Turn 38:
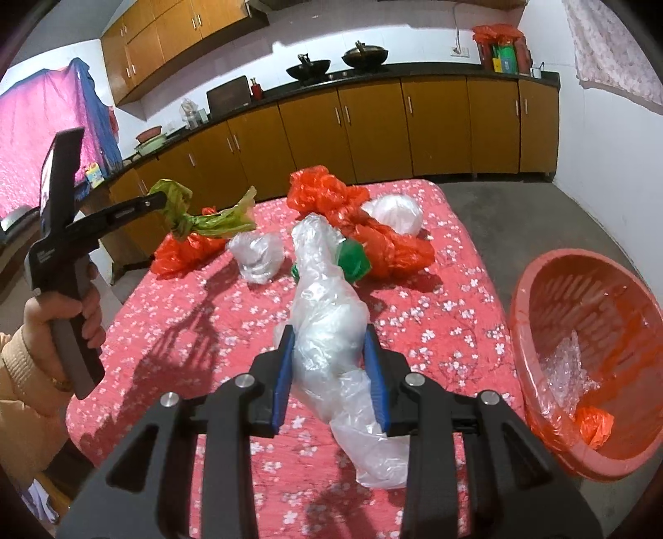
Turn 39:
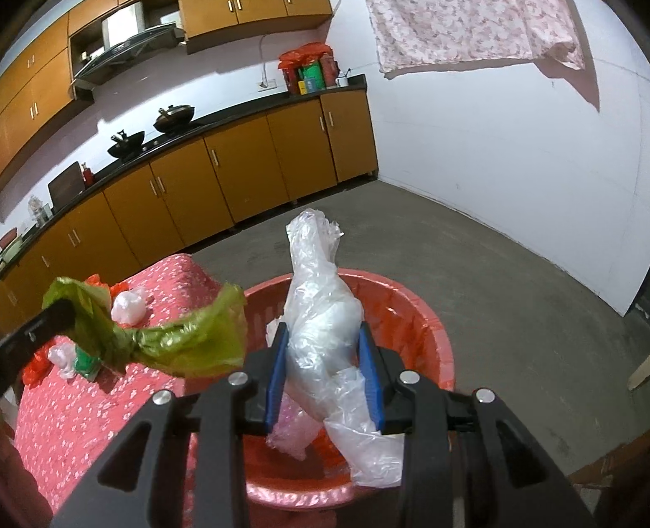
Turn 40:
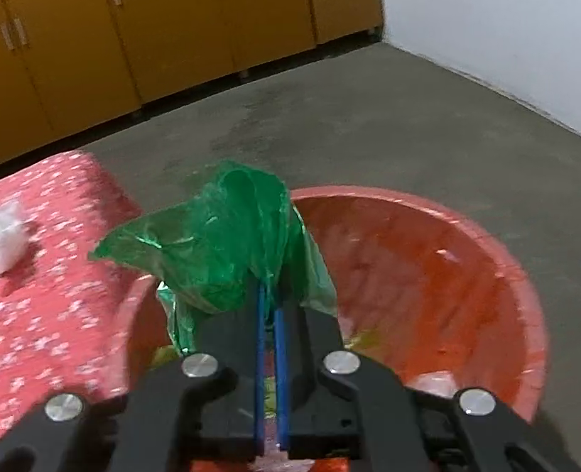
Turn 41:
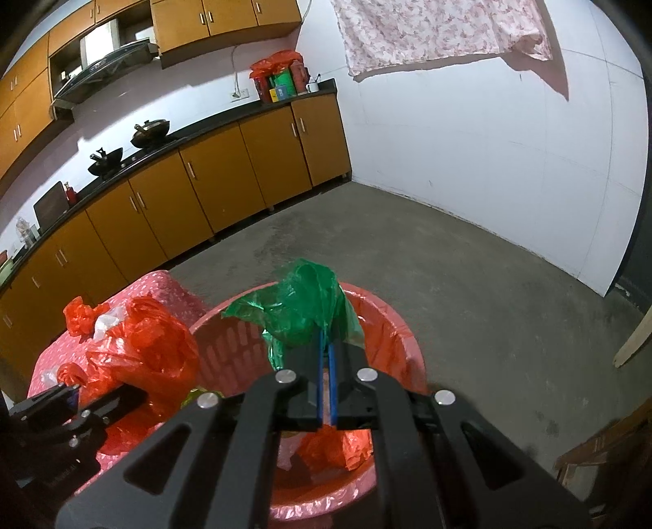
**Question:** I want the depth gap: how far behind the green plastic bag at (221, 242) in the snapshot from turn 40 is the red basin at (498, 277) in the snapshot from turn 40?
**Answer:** around 167 millimeters

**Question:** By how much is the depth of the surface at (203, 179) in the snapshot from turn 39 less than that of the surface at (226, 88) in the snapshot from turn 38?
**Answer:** 218 millimeters

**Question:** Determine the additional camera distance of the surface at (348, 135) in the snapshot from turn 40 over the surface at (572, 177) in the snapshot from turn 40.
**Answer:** around 330 millimeters

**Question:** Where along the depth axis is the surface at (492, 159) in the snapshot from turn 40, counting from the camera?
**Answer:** around 1142 millimeters

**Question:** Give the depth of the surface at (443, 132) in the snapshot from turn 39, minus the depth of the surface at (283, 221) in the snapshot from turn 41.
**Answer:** -486 millimeters

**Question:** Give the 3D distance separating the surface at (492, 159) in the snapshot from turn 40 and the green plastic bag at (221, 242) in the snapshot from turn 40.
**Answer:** around 1209 millimeters

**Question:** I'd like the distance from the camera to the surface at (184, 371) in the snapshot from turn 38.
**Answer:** around 215 millimeters

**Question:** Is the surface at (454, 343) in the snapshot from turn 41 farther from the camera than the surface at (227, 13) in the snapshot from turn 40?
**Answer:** no

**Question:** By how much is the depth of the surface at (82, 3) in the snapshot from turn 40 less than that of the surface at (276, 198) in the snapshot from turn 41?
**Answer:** 454 millimeters

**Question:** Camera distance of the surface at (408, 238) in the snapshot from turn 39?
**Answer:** around 1232 millimeters

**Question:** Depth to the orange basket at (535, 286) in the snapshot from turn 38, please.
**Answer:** around 201 millimeters

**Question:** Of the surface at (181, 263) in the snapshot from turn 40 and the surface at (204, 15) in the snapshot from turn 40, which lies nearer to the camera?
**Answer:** the surface at (181, 263) in the snapshot from turn 40

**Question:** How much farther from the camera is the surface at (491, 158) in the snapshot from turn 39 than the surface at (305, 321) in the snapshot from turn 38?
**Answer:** 840 millimeters

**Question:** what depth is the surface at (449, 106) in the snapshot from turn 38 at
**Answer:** around 1166 millimeters

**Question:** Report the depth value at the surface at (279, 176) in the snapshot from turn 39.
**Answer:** around 1631 millimeters

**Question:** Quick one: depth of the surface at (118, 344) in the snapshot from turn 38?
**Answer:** around 267 millimeters

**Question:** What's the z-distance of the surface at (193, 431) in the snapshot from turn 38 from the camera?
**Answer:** around 60 millimeters

